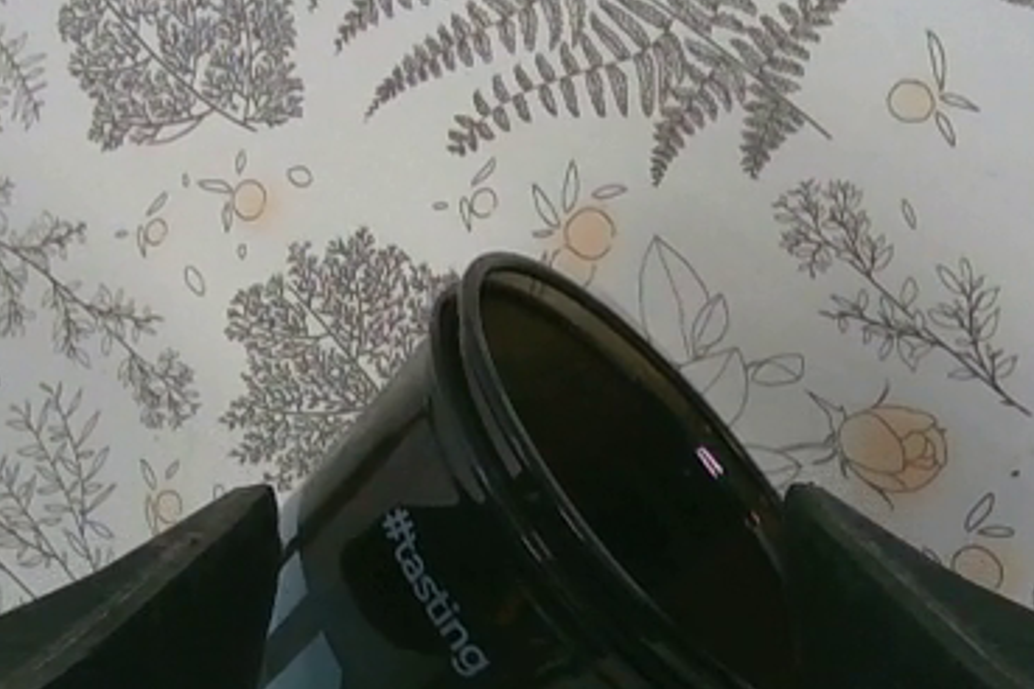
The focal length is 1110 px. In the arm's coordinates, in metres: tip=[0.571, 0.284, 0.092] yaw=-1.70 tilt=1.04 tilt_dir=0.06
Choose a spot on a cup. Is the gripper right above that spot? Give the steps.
Cup: pixel (531, 625)
Where the gripper would land: (526, 512)
Gap right in the picture: about 0.004 m
Gap up in the picture: about -0.015 m
Picture right, in the arm's axes = (cos(yaw), sin(yaw)) = (cos(-1.70), sin(-1.70)) = (-0.129, -0.992)
Picture up, in the arm's axes = (-sin(yaw), cos(yaw)) = (0.992, -0.129)
Move = gap right * picture right + gap up * picture up = 0.004 * (-0.129, -0.992) + (-0.015) * (0.992, -0.129) = (-0.015, -0.002) m
Target = tip + move = (0.571, 0.284) + (-0.015, -0.002) = (0.556, 0.282) m
Length of the move = sqrt((-0.015)^2 + (-0.002)^2) = 0.015 m
Lined up (within 0.02 m)? 0.015 < 0.02, so yes
